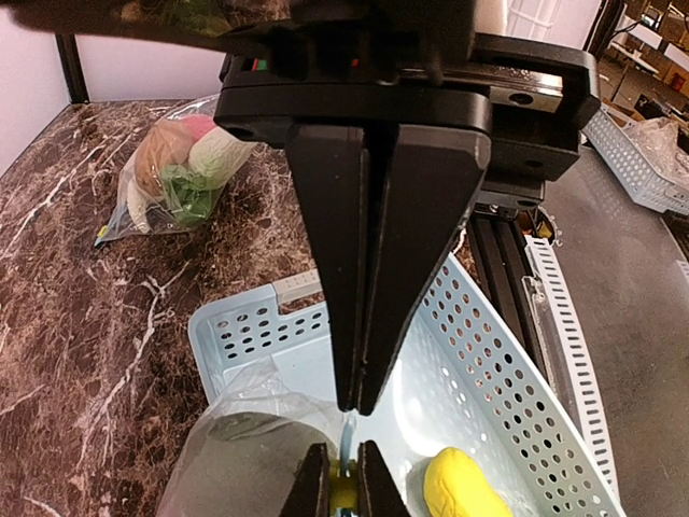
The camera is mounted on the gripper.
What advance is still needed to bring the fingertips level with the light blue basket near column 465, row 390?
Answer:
The light blue basket near column 465, row 390: 165 millimeters.
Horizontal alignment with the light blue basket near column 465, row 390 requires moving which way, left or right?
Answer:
I'm going with right.
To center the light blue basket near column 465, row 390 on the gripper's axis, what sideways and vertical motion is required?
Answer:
It's 111 millimeters to the right and 139 millimeters down in the gripper's frame.
